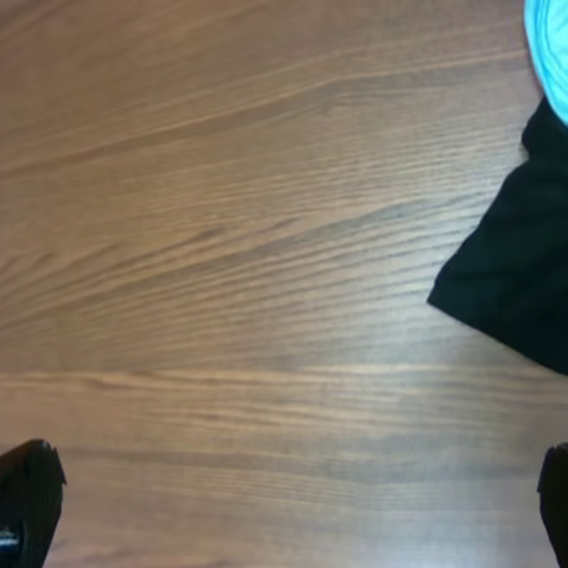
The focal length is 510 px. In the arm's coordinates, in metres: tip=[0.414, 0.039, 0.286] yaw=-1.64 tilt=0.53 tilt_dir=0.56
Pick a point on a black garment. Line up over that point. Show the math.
Black garment: at (530, 278)
Going straight down, the gripper lands at: (435, 327)
Offset right in the image ≈ 0.063 m
Offset up in the image ≈ 0.036 m
Image right, in the arm's axes = (cos(yaw), sin(yaw)) = (cos(-1.64), sin(-1.64)) = (-0.069, -0.998)
Image up, in the arm's axes = (-sin(yaw), cos(yaw)) = (0.998, -0.069)
Move = offset right × image right + offset up × image up = 0.063 × (-0.069, -0.998) + 0.036 × (0.998, -0.069) = (0.032, -0.065) m
Target = tip + move = (0.414, 0.039) + (0.032, -0.065) = (0.446, -0.026) m
Distance to move = √(0.032² + (-0.065)²) = 0.072 m
Lined up already (within 0.02 m)? 0.072 ≥ 0.02, so no
